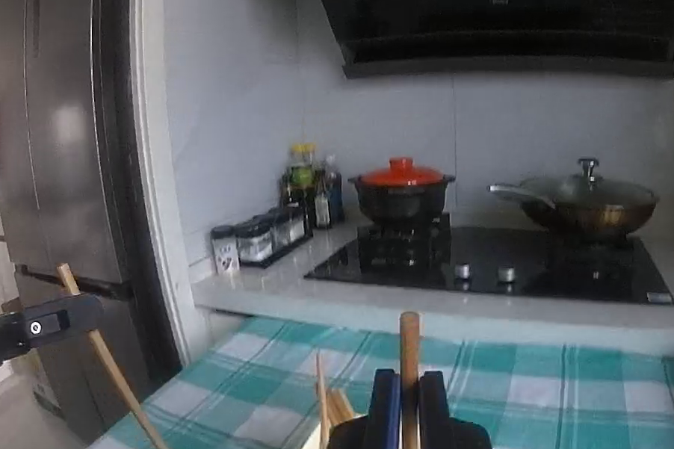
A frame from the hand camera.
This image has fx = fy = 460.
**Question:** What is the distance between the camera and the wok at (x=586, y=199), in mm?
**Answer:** 840 millimeters

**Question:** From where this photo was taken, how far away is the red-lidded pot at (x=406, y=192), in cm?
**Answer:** 99.8 centimeters

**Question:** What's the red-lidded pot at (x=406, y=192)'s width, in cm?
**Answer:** 20.3 centimeters

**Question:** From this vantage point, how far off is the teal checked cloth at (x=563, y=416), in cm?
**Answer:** 58.2 centimeters

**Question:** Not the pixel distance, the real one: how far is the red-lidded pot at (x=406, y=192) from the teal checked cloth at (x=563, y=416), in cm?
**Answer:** 59.3 centimeters

